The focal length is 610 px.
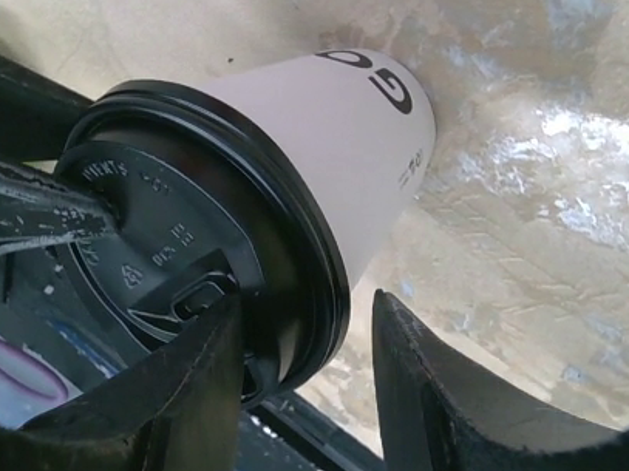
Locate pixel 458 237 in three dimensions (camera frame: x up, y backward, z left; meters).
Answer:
(-0.001, -0.243, -0.057)

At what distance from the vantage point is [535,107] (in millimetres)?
205

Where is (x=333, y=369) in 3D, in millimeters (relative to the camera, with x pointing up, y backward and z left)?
(-70, -318, -10)

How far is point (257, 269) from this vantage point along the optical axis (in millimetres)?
128

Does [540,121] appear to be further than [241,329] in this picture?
Yes

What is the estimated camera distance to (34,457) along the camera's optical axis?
4.3 cm

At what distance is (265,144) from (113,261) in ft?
0.188

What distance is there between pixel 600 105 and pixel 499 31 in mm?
40

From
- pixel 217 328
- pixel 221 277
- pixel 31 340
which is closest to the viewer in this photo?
pixel 217 328

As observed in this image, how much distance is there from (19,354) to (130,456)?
0.467m

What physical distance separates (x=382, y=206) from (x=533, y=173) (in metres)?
0.079

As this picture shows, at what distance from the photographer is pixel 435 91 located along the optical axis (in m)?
0.220

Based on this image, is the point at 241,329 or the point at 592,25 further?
the point at 592,25

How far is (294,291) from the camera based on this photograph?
0.135m

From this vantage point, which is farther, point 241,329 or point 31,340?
point 31,340

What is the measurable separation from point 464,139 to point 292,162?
10.9cm

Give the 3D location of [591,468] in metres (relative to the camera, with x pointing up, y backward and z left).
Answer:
(-0.015, -0.040, -0.018)

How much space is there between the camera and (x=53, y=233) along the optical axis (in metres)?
0.153

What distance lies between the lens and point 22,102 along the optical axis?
0.154m

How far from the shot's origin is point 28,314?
0.440m

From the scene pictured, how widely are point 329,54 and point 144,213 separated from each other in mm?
96

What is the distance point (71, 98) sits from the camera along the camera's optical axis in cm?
16.0

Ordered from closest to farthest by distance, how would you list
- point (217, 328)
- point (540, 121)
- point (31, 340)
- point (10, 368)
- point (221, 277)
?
1. point (217, 328)
2. point (221, 277)
3. point (540, 121)
4. point (31, 340)
5. point (10, 368)
